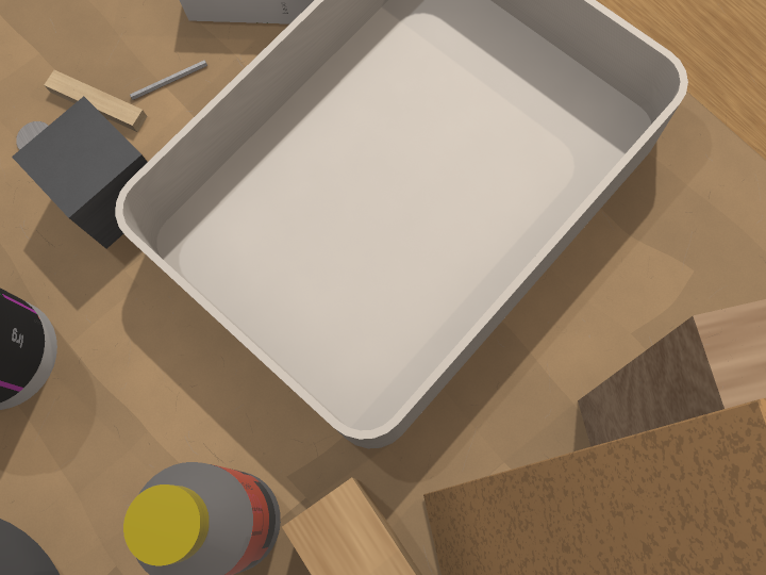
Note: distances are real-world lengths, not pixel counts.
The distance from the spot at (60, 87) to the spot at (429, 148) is 9.0 in.
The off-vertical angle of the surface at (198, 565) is 29 degrees.
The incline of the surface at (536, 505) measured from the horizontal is 67 degrees.
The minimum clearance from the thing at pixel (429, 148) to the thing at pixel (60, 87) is 2.1 in.
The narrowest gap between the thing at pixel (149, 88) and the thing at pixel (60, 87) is 0.2 in.
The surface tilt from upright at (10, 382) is 0 degrees.
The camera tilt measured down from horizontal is 74 degrees.
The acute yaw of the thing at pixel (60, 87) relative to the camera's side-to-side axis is 27 degrees.
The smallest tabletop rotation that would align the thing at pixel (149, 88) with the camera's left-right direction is 26 degrees.
